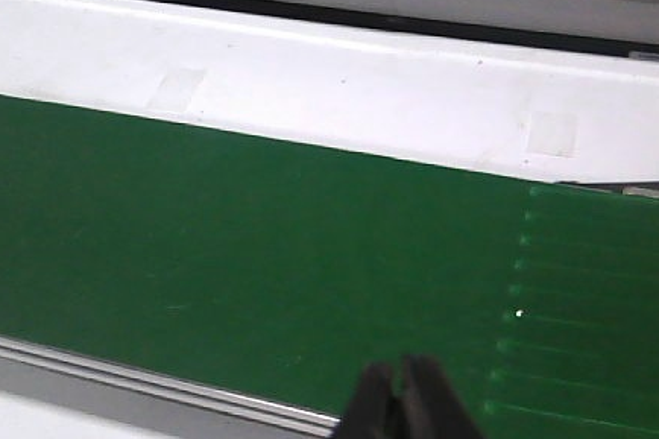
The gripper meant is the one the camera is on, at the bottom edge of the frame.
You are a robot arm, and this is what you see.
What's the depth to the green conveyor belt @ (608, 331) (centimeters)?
It's 32.4 centimeters away.
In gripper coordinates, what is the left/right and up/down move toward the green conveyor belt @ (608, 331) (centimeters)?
Move 8.8 centimeters to the right and 9.0 centimeters down.
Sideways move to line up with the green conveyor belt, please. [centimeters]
8.8 centimeters to the right, more or less.
